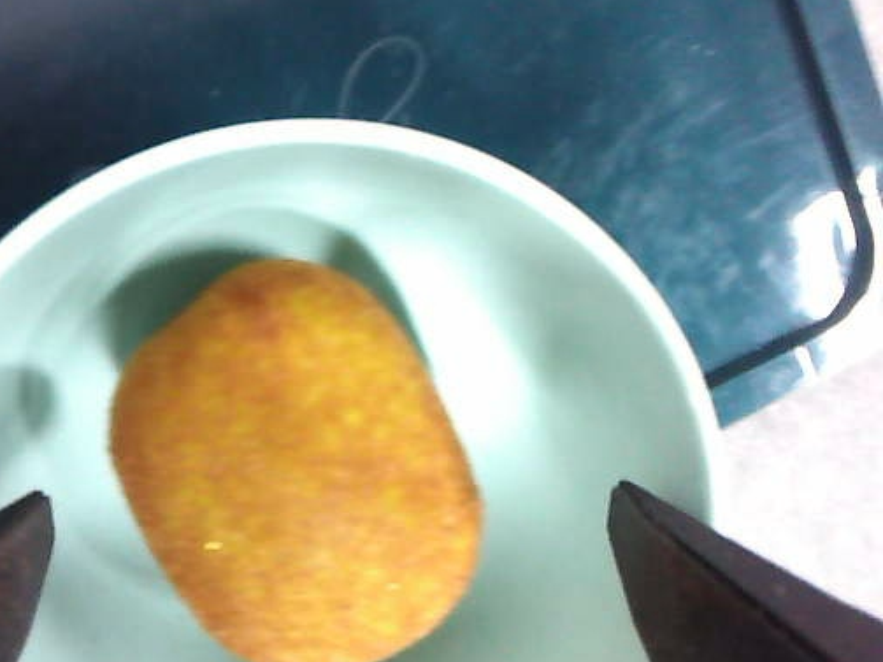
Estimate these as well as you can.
Estimate how far from the lens the mint-teal bowl is. (in cm) Round it. Tell me briefly. Answer: It's about 13 cm away.
narrower than 4 cm, the yellow-orange fruit? Yes or no? Answer: No
